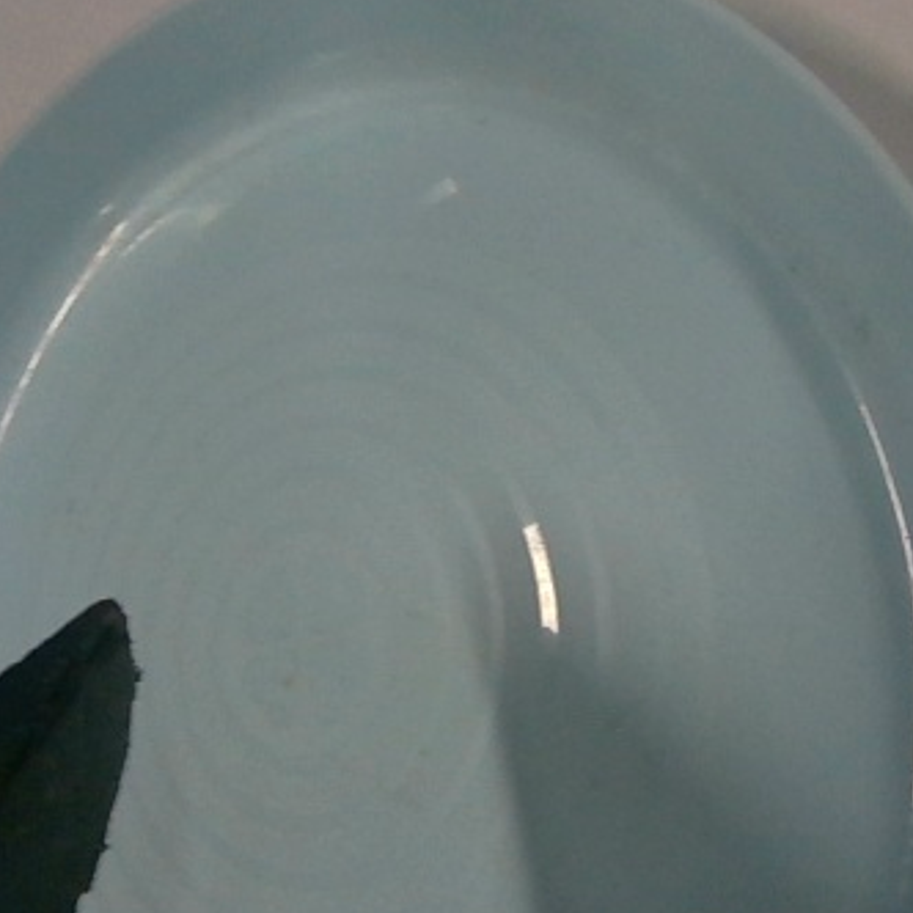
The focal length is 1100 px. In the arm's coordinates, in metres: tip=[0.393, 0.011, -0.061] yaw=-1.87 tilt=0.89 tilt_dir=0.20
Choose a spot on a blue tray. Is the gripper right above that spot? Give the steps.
Blue tray: pixel (438, 460)
Spot straight below the gripper: (659, 649)
Error right in the image ≈ -0.029 m
Error up in the image ≈ 0.022 m
Image right, in the arm's axes = (cos(yaw), sin(yaw)) = (cos(-1.87), sin(-1.87)) = (-0.295, -0.956)
Image up, in the arm's axes = (-sin(yaw), cos(yaw)) = (0.956, -0.295)
Move = error right × image right + error up × image up = -0.029 × (-0.295, -0.956) + 0.022 × (0.956, -0.295) = (0.030, 0.021) m
Target = tip + move = (0.393, 0.011) + (0.030, 0.021) = (0.423, 0.032) m
Distance to move = √(0.030² + 0.021²) = 0.037 m
Lined up (within 0.02 m)? 0.037 ≥ 0.02, so no
